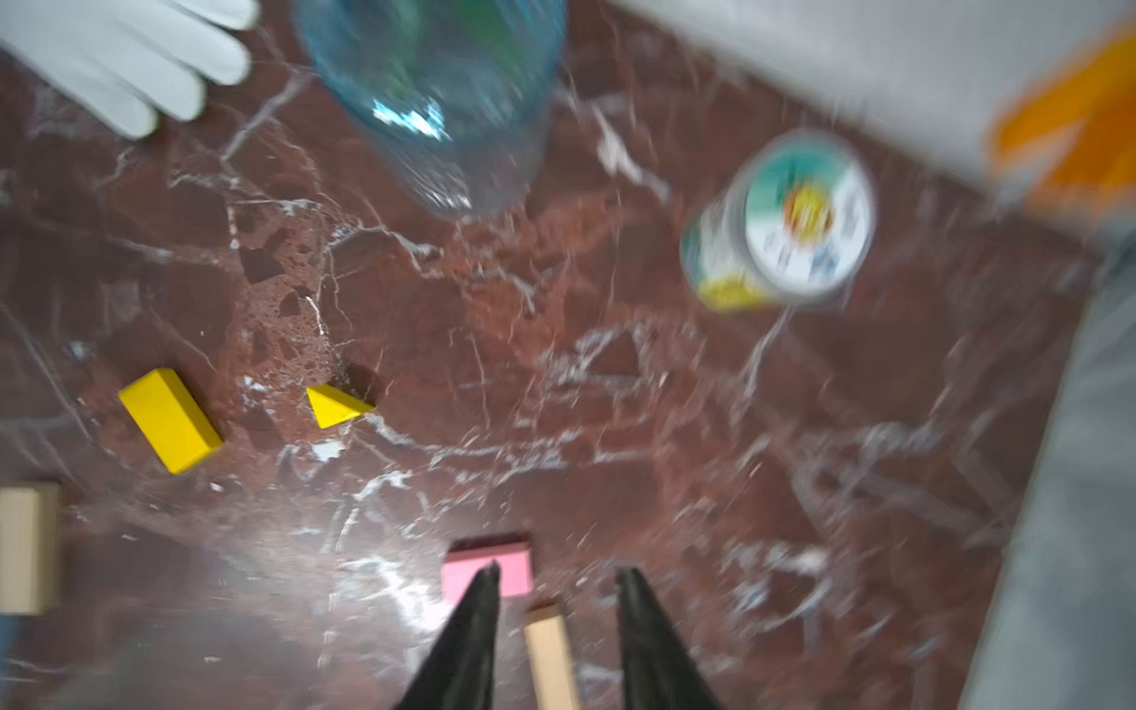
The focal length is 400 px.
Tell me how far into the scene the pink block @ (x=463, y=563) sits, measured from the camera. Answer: 28.9 cm
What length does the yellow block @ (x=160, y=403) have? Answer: 6.4 cm
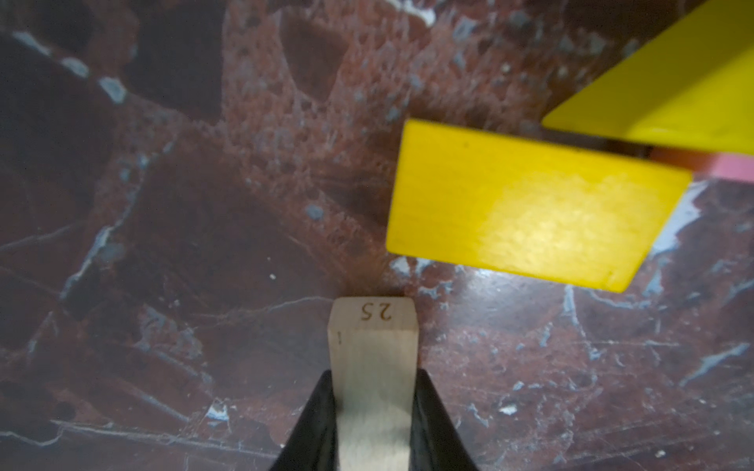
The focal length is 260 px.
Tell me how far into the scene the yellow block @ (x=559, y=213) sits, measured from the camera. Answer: 5.9 cm
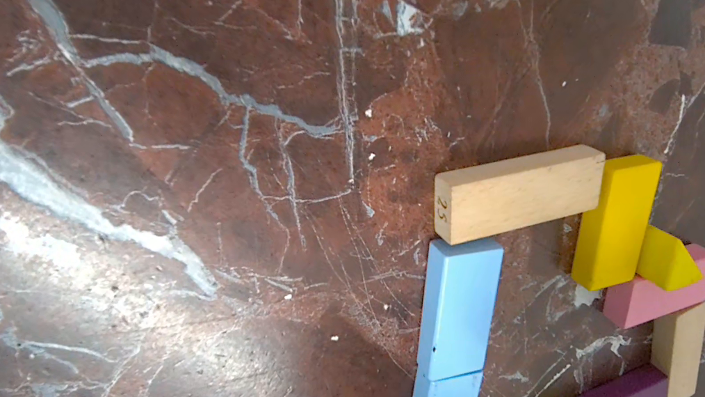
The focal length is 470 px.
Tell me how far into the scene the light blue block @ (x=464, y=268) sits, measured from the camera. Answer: 19.7 cm
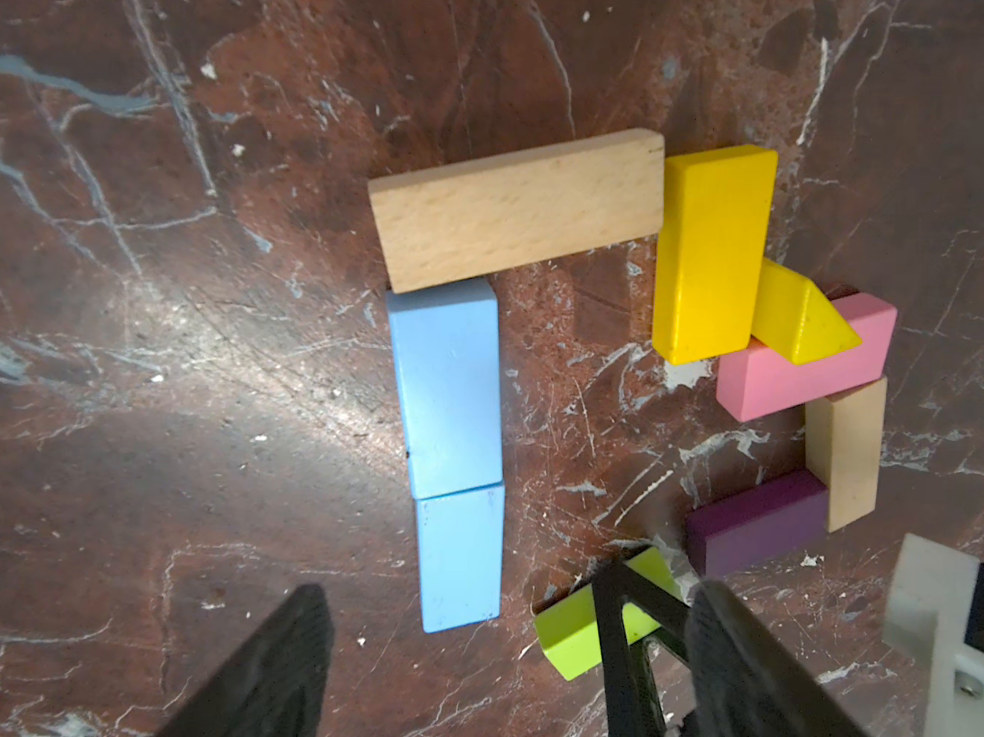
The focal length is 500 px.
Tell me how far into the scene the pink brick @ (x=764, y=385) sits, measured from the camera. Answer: 17.6 cm
